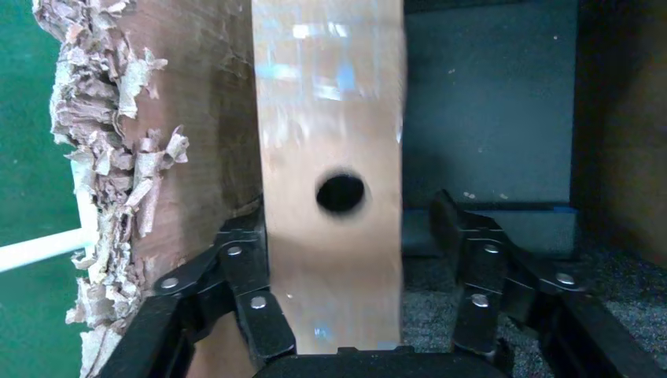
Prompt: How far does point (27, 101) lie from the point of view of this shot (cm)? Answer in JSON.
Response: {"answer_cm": 34.1}

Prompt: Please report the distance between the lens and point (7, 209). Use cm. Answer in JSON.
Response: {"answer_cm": 35.4}

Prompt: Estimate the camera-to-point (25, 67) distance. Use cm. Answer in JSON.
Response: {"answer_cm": 33.5}

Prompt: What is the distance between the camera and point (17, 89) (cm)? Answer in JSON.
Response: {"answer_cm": 34.0}

